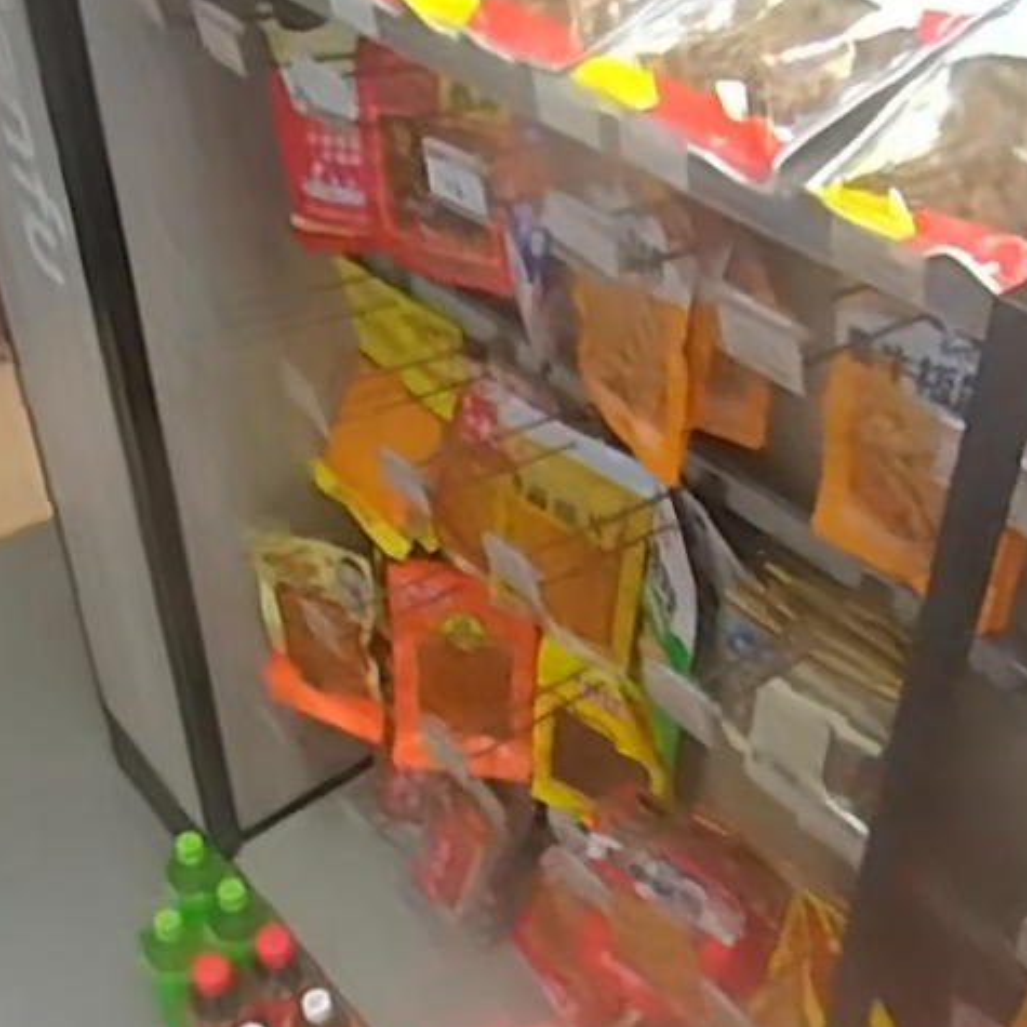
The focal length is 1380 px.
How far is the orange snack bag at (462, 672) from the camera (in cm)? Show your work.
Endpoints: (459, 568), (459, 773)
Actual size ≈ 21.6 cm
Size in pixels = 773 - 568 = 205 px
Distance from the camera = focal length * actual size / size in pixels = 1380 * 21.6 / 205 = 145.4 cm
